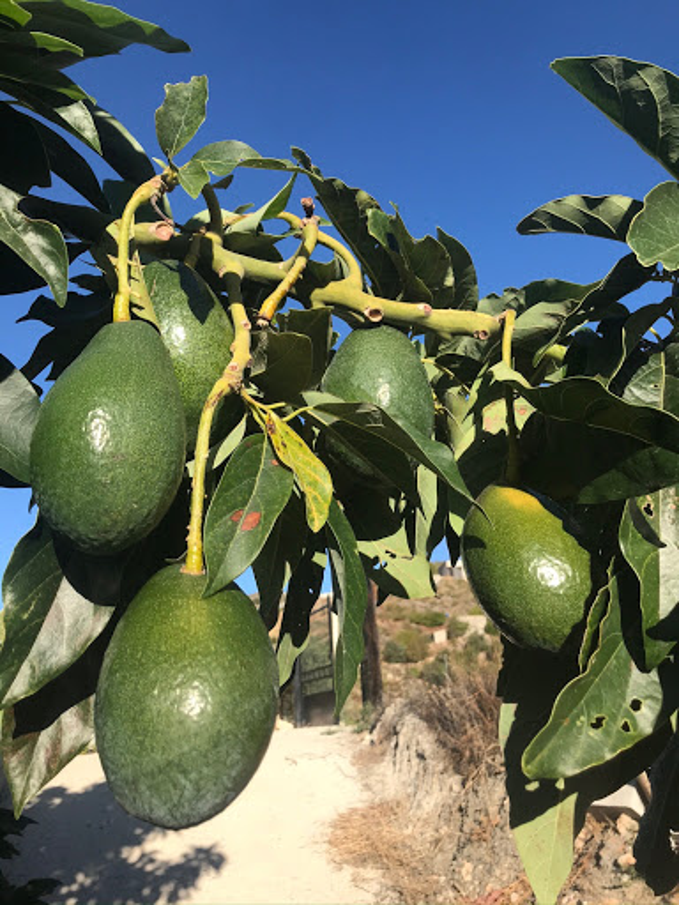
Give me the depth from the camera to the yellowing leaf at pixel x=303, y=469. 55.7 cm
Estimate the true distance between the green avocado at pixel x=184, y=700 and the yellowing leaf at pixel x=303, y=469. 11.7 cm
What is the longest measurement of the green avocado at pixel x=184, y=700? 10.8 cm
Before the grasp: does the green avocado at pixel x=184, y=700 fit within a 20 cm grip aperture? Yes
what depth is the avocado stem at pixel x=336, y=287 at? 67.4 cm
